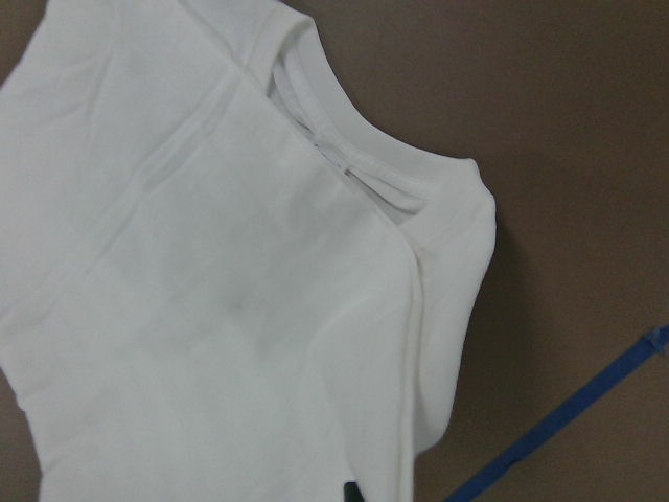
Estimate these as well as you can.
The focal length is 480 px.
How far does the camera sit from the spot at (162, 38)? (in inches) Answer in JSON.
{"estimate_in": 13.5}
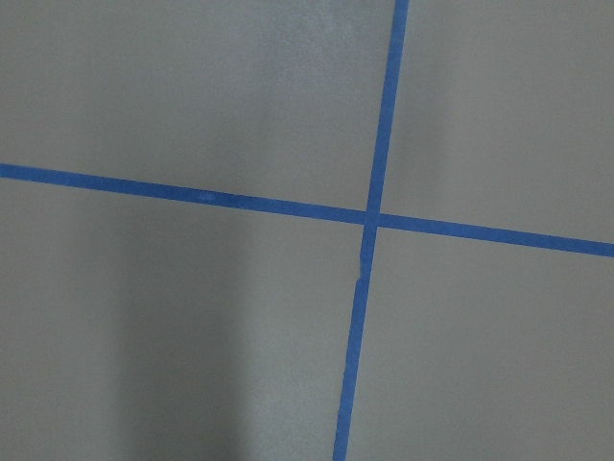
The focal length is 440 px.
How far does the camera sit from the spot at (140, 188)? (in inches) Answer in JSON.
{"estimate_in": 12.5}
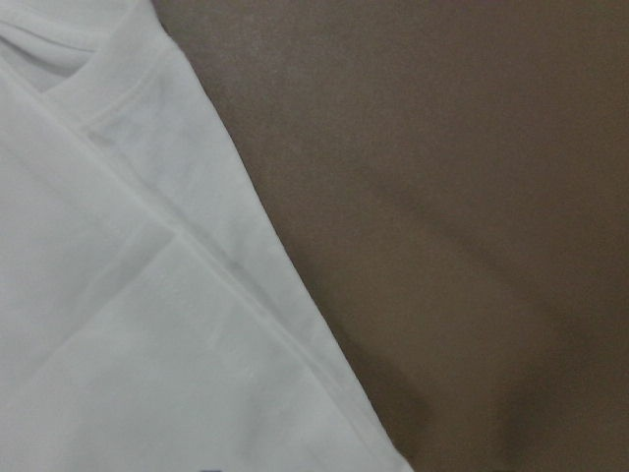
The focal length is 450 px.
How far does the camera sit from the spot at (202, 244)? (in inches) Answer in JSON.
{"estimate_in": 6.8}
